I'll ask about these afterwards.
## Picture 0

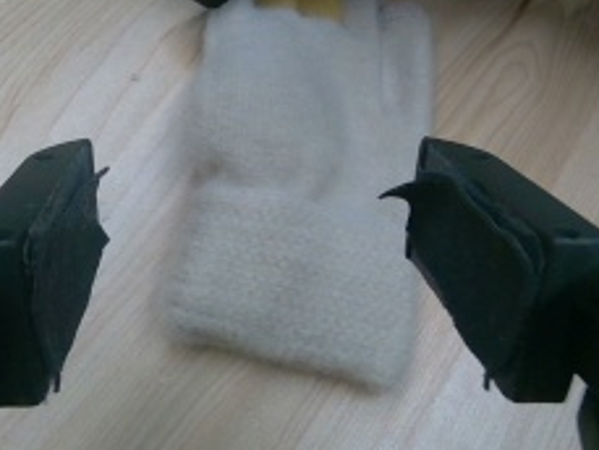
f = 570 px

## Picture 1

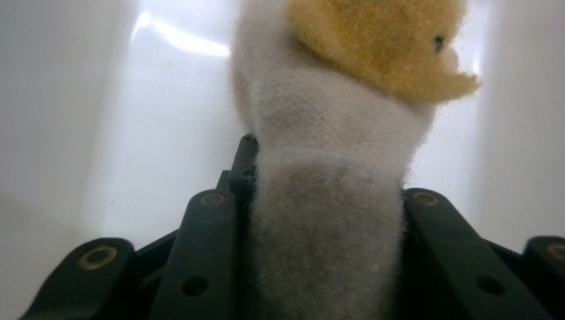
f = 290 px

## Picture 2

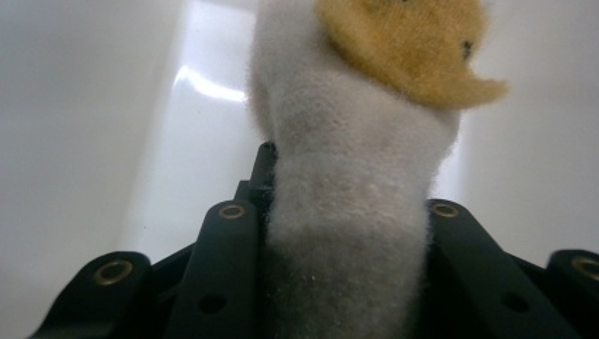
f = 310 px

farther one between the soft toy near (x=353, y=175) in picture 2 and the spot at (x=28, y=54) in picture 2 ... the spot at (x=28, y=54) in picture 2
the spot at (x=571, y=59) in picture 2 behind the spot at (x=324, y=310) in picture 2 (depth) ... 15.5cm
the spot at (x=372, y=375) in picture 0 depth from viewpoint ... 17.9cm
